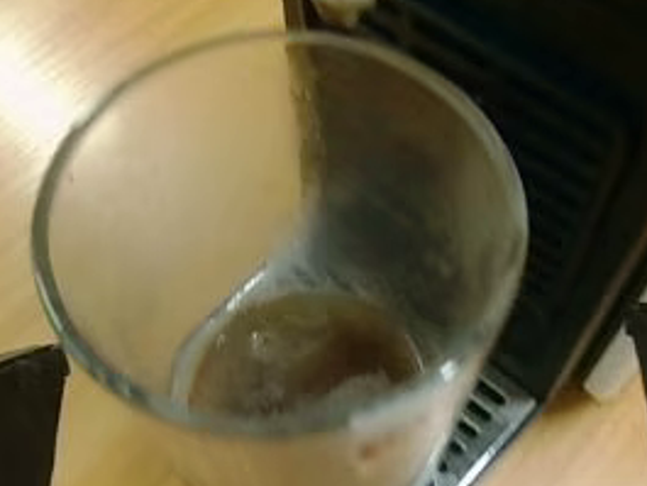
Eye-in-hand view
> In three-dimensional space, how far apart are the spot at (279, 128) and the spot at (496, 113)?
It comes to 3.8 centimetres.
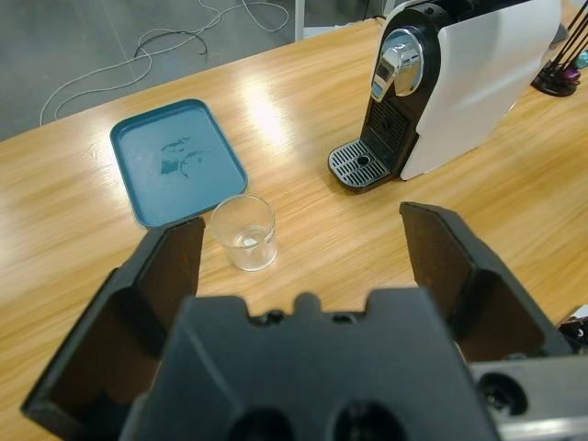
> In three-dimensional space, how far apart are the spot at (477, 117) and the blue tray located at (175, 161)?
It comes to 45.6 centimetres.
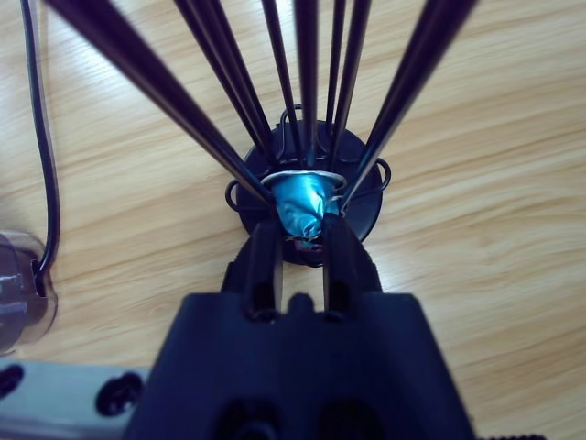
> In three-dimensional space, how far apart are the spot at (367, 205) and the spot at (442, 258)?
It comes to 6.9 centimetres.
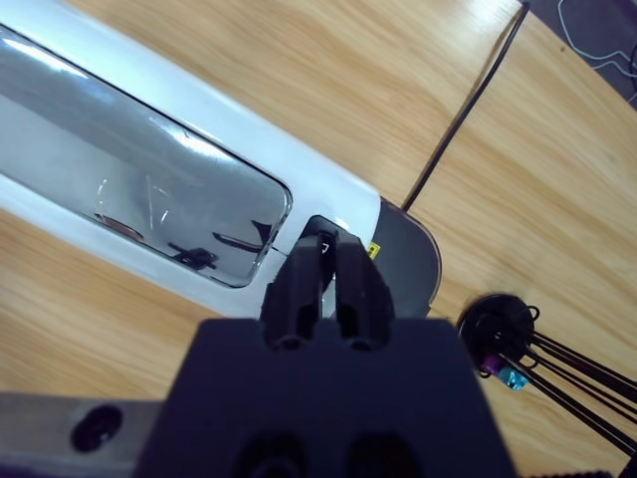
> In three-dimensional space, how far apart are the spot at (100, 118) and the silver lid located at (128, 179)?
It comes to 2.4 centimetres.
